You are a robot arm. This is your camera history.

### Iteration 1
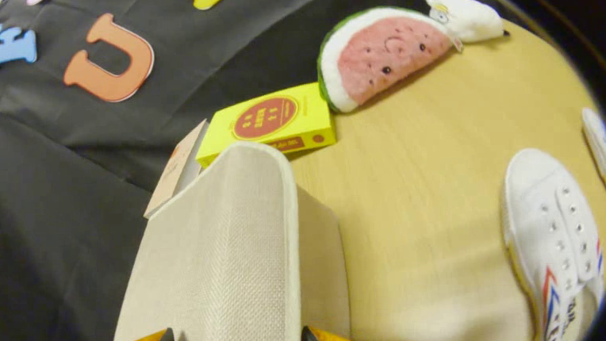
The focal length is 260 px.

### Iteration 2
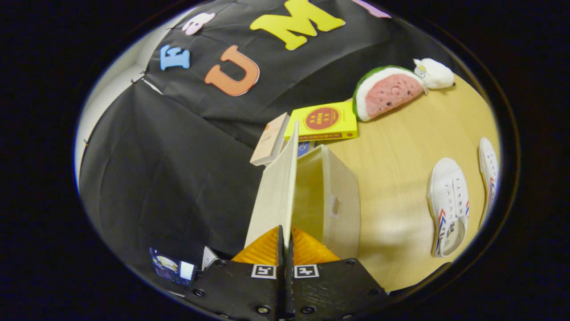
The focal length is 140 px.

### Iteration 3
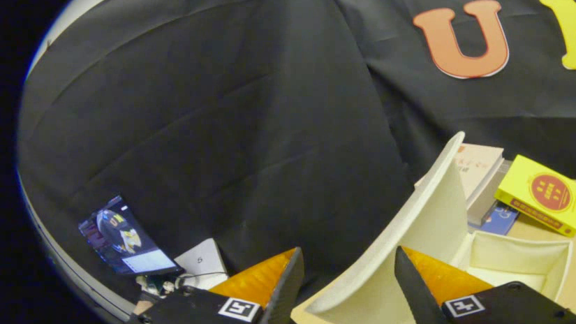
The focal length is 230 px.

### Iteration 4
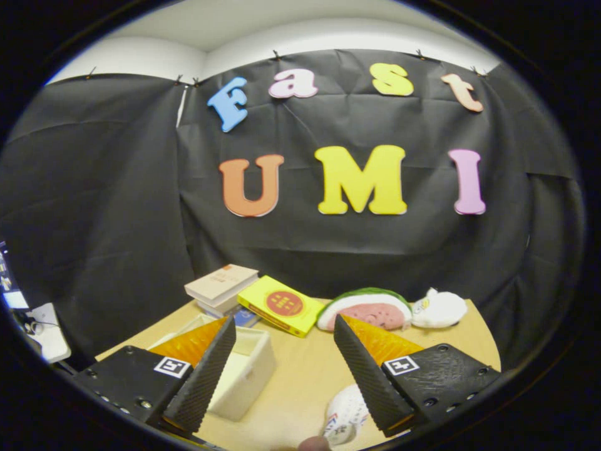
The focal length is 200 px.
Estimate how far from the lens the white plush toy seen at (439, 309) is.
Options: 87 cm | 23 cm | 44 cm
44 cm
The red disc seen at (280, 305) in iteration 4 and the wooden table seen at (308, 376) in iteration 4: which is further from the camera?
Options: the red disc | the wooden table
the red disc
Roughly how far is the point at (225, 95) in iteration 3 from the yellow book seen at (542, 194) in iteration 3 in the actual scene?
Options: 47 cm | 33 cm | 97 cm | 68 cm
97 cm
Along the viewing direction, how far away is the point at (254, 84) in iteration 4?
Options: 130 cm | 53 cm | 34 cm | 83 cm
83 cm
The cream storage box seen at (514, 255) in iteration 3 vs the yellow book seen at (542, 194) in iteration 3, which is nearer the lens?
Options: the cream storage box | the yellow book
the cream storage box
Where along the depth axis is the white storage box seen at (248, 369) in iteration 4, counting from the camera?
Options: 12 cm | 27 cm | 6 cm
27 cm
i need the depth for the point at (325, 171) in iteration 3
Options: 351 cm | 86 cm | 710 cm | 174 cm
86 cm
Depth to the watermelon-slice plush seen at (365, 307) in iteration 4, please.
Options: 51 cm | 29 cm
51 cm
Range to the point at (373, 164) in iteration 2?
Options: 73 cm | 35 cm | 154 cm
35 cm
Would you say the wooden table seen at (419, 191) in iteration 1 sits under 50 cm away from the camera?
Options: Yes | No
Yes
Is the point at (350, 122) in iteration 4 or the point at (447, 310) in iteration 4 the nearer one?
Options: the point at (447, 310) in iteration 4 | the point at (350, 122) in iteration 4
the point at (447, 310) in iteration 4
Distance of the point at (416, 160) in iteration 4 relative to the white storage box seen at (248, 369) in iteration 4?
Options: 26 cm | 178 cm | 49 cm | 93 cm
93 cm
